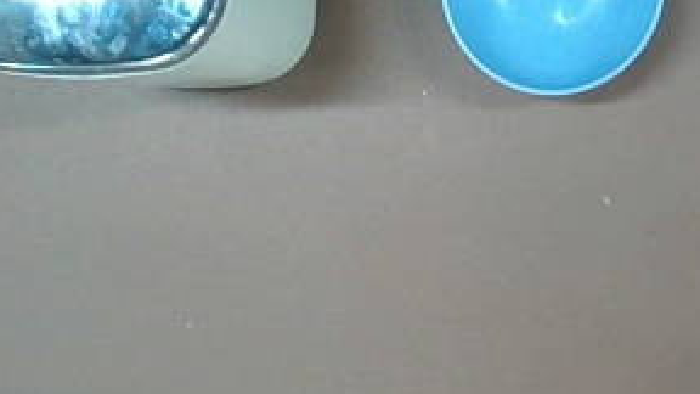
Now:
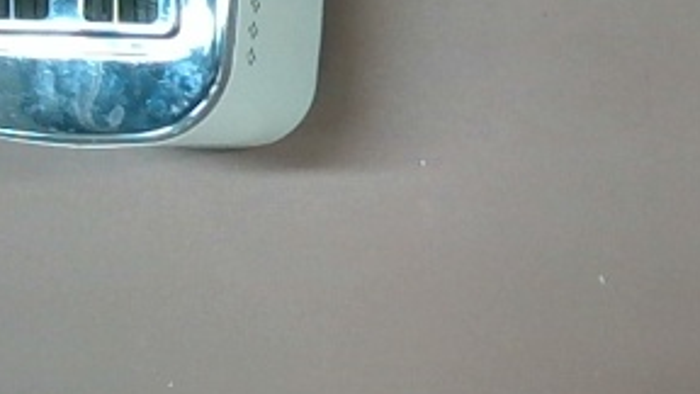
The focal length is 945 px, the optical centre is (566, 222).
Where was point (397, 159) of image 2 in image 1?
[399, 90]
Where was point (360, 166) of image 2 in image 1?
[363, 99]
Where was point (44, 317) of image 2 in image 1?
[63, 262]
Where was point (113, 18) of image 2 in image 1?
out of view
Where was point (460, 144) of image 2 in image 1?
[460, 72]
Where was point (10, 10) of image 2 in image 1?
out of view
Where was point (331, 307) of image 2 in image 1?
[342, 240]
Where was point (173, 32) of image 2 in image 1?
out of view
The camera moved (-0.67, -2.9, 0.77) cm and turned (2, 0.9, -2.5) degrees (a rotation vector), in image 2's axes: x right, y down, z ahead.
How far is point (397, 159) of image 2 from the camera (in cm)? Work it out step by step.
In image 1: (399, 90)
Lens distortion: small
Corrected for the turn = (399, 90) rotated by (-2, -0.9, 2.5) degrees = (390, 116)
Disparity in y = 116 - 159 = -43 px
Pixels from centre = 116 - 222 = -106 px
Depth = (focal length * move down - pixels from centre * move ahead) / disparity = (945 * (-2.9) - (-106) * 0.77) / (-43) = (-2740.5 - (-81.62)) / (-43) = -2658.88 / (-43) = 61.8 cm
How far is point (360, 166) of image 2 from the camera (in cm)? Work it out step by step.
In image 1: (363, 99)
Lens distortion: small
Corrected for the turn = (363, 99) rotated by (-2, -0.9, 2.5) degrees = (353, 123)
Disparity in y = 123 - 166 = -43 px
Pixels from centre = 123 - 222 = -99 px
Depth = (focal length * move down - pixels from centre * move ahead) / disparity = (945 * (-2.9) - (-99) * 0.77) / (-43) = (-2740.5 - (-76.23)) / (-43) = -2664.27 / (-43) = 62.0 cm
